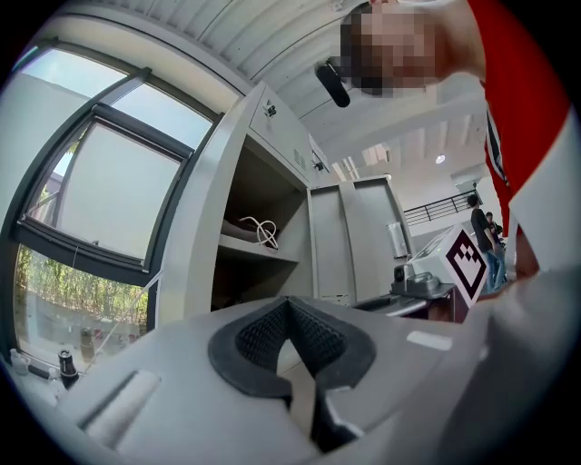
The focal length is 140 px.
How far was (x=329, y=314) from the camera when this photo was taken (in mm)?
76

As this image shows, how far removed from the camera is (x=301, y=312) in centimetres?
8.8

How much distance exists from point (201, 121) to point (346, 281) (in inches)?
64.24

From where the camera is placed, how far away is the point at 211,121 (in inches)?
39.28

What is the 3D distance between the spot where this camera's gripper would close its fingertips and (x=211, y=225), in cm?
12.3

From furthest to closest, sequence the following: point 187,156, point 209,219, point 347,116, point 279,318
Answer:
point 347,116
point 187,156
point 209,219
point 279,318

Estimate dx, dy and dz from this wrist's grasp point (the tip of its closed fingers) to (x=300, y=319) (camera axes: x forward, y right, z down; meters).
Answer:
(-0.021, -0.001, 0.009)

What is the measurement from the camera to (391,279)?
26.5 cm

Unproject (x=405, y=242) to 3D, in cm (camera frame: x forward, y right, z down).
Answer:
(27.8, 28.1, 2.3)

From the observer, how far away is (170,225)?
57.7 centimetres

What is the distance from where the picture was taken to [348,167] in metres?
3.718

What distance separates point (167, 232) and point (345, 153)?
202.0cm

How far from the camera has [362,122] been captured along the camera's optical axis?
141.5cm

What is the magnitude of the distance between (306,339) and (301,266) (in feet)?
0.924

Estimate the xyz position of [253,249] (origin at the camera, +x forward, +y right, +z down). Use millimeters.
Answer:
(252, -69, 32)

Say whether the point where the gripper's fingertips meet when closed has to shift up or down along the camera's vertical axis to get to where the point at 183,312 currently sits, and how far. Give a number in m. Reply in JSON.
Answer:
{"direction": "down", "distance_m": 0.029}

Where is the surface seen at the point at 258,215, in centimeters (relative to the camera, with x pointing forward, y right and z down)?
(55.5, -13.3, -7.0)

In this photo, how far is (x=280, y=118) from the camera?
1.376ft

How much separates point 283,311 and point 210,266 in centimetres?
9.3

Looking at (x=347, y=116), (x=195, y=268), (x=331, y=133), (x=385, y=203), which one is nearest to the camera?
(x=195, y=268)

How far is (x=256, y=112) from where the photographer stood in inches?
11.92

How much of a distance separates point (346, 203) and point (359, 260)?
6.16 inches

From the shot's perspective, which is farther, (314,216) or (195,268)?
(314,216)

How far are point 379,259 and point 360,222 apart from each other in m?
0.101

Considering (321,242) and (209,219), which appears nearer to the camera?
(209,219)

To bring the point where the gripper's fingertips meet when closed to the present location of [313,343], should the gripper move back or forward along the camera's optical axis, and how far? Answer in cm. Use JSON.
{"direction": "back", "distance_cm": 3.4}
